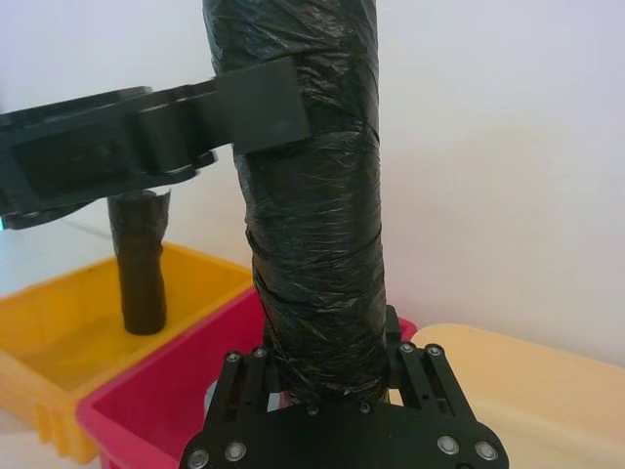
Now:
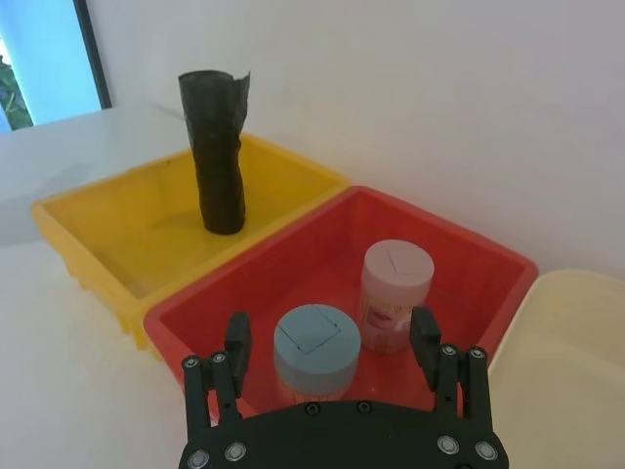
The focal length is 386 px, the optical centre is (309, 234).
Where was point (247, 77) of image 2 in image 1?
[168, 193]
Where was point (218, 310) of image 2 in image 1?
[147, 397]
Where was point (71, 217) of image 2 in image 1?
out of view
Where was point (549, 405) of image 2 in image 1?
hidden
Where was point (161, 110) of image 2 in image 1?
[75, 227]
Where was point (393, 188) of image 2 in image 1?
hidden
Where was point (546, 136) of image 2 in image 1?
[403, 225]
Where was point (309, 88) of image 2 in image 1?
[220, 200]
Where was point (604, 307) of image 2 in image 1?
[468, 349]
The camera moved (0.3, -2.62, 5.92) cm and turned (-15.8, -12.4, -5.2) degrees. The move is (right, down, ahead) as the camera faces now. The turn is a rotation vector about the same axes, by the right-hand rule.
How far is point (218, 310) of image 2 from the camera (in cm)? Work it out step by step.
Same point in image 1: (147, 397)
Lens distortion: small
Corrected for the turn = (147, 397) rotated by (15.8, 12.4, 5.2) degrees = (238, 266)
Parallax in y = 266 - 310 = -44 px
Pixels from centre = 266 - 234 = 32 px
Depth = (focal length * move down - pixels from centre * move ahead) / parallax = (386 * (-2.62) - 32 * 5.92) / (-44) = (-1011.32 - 189.44) / (-44) = -1200.76 / (-44) = 27.3 cm
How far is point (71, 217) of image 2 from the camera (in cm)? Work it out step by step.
Same point in image 1: out of view, so can't triangulate
Depth by eye: about 35.9 cm
